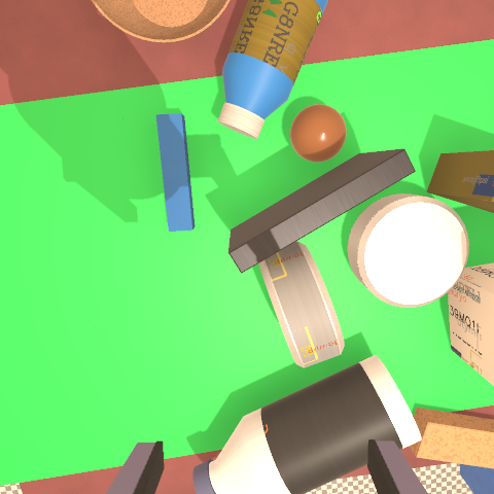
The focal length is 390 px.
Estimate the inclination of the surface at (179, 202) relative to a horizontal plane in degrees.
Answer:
0
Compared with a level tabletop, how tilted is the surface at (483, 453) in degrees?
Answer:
0
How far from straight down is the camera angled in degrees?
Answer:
12
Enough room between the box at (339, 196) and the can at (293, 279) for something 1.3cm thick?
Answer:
no
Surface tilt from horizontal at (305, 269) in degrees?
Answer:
49
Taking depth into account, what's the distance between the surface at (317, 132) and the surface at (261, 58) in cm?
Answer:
5.8
